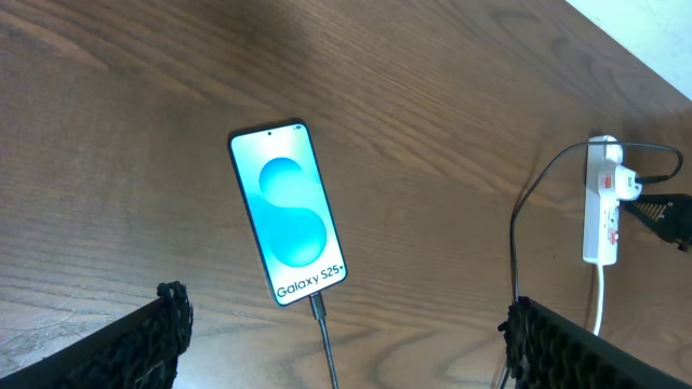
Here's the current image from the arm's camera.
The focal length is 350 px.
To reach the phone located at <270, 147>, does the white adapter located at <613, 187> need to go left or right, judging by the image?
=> Left
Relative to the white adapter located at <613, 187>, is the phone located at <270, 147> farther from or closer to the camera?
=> Closer
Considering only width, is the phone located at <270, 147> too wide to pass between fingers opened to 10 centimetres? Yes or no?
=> No
